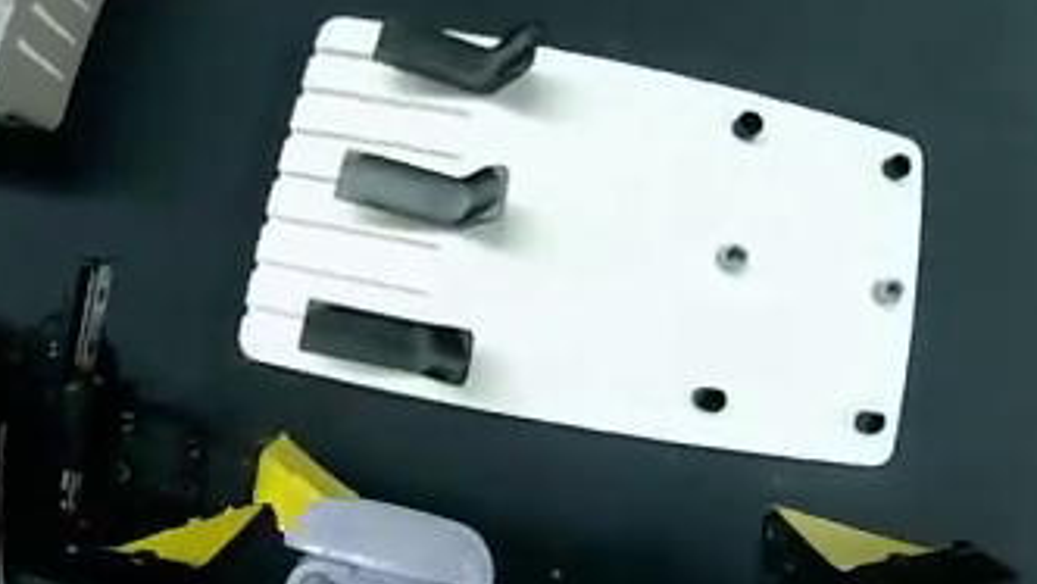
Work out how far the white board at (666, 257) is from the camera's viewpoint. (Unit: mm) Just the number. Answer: 274
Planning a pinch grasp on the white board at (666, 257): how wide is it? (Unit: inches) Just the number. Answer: 6.3
